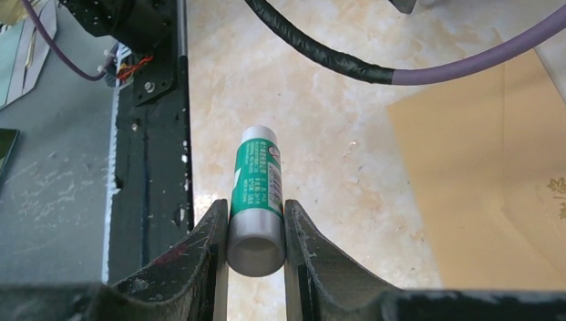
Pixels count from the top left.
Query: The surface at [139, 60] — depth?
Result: 518mm
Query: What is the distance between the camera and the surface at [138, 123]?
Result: 484mm
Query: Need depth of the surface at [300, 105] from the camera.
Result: 375mm
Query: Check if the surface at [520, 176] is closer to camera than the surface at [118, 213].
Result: yep
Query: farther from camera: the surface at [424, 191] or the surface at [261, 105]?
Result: the surface at [261, 105]
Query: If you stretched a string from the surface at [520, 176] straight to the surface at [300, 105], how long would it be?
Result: 190mm
